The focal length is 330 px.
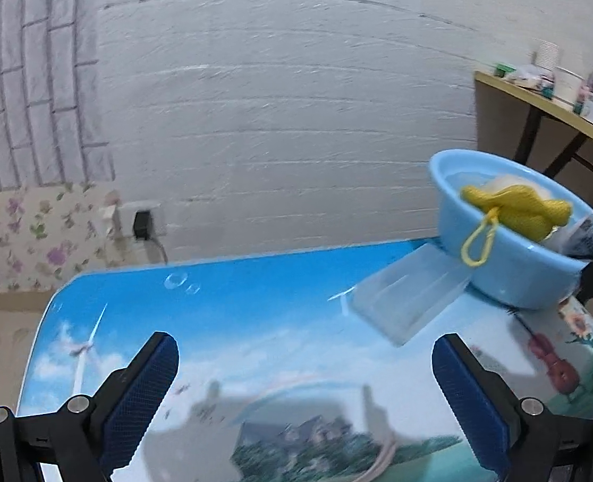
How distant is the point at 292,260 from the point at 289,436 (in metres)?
0.18

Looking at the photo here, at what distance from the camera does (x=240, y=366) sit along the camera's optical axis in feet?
0.74

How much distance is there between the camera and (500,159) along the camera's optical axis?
39.0cm

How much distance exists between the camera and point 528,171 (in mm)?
374

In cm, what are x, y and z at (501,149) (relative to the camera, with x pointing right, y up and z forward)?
(62.8, 28.3, 83.2)

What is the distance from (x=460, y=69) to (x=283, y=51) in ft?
1.47

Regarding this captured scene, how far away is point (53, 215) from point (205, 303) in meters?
0.70

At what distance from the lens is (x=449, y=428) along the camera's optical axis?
18.4 cm

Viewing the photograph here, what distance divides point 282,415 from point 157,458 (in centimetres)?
9.0

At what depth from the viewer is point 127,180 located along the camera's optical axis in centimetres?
68.6

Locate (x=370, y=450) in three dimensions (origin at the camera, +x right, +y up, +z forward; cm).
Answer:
(4.7, -13.5, 17.5)

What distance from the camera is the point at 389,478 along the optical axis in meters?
0.16

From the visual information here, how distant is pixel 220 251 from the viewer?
2.831 ft

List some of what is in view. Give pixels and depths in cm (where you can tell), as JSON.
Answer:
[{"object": "charger", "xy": [141, 223], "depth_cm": 71.2}, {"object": "clear plastic box", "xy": [408, 305]}, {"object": "table", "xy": [249, 313], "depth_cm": 26.9}, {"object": "light blue basin", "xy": [509, 284], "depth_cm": 25.8}]

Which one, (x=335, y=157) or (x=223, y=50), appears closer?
(x=223, y=50)

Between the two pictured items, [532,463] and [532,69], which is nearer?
[532,463]

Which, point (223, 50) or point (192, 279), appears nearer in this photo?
point (192, 279)

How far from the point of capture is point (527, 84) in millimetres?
565
